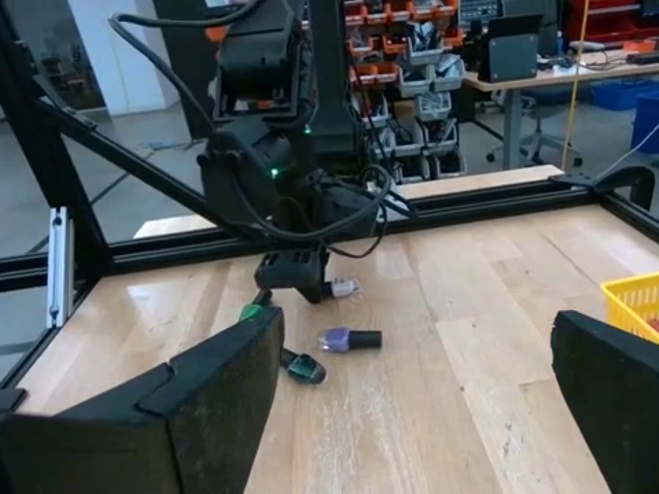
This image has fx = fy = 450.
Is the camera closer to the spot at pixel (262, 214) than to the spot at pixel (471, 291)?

Yes

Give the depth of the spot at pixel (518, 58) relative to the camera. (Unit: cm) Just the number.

196.0

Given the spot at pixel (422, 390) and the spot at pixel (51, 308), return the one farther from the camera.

spot at pixel (51, 308)

